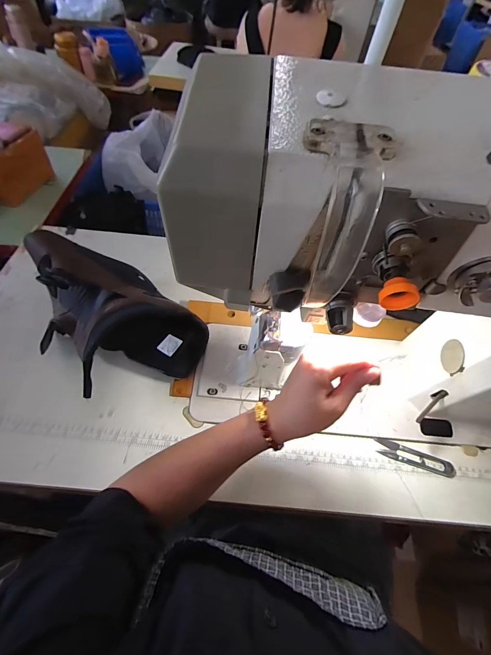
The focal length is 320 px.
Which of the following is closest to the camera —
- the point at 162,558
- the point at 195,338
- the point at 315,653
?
the point at 315,653

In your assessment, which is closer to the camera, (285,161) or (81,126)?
(285,161)

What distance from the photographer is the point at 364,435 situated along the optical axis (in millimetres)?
528

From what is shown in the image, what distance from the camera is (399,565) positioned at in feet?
3.121

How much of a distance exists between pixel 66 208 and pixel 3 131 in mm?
217

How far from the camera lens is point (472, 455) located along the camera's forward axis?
50.6cm

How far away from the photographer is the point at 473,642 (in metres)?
0.748

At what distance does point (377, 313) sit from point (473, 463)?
0.386 m

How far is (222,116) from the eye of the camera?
0.198 meters

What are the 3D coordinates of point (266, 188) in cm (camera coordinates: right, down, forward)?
(1.2, -7.9, 18.2)

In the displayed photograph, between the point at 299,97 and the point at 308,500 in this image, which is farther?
the point at 308,500

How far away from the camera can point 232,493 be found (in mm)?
465

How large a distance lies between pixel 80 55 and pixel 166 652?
6.356ft

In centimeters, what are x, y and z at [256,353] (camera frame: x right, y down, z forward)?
(1.4, 3.4, 41.3)

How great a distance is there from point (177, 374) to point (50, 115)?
127.0 cm

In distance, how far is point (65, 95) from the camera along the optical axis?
4.199ft

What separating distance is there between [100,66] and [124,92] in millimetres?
125

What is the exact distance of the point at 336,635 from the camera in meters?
0.238

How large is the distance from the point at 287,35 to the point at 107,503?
4.552ft

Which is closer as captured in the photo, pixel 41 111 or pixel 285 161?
pixel 285 161

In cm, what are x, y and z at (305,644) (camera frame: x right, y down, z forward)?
(4.3, 22.7, 23.0)

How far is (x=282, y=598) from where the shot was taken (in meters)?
0.259

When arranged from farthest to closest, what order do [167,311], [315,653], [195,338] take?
[195,338] → [167,311] → [315,653]
